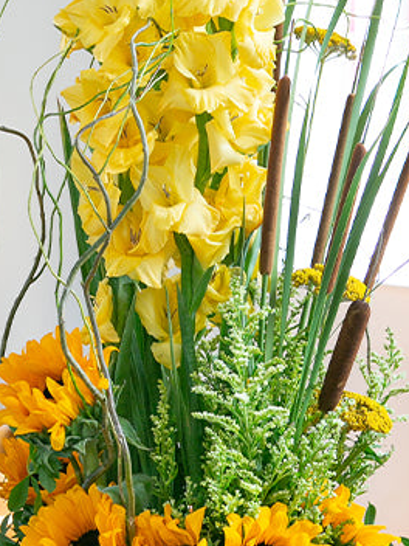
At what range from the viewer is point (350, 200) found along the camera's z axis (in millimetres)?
1118

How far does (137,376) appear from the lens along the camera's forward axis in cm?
115

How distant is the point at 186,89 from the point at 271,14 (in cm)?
10

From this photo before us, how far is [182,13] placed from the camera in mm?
1041

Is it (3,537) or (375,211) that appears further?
(375,211)

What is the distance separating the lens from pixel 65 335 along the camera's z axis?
1.11 metres

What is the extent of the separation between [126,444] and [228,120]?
26 centimetres

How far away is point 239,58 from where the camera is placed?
108 centimetres

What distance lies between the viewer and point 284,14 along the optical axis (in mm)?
1069

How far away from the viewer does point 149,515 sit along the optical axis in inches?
41.0

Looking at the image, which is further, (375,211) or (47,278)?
(47,278)

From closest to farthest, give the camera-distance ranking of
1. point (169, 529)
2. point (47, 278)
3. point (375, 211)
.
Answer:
point (169, 529) < point (375, 211) < point (47, 278)

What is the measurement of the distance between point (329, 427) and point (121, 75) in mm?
327

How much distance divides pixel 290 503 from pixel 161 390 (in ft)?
0.48

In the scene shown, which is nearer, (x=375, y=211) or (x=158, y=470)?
(x=158, y=470)

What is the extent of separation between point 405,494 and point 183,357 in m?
2.34

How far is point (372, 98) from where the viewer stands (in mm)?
1069

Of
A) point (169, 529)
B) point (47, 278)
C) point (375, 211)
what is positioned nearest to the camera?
point (169, 529)

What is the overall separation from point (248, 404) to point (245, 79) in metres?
0.25

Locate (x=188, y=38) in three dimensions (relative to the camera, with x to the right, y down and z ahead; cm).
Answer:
(-1, -18, 104)

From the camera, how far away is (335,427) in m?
1.12

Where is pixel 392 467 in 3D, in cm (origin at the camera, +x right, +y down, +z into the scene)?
(47, 48, 340)

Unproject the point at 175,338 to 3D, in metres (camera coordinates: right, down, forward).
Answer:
(-0.02, 0.05, 1.13)
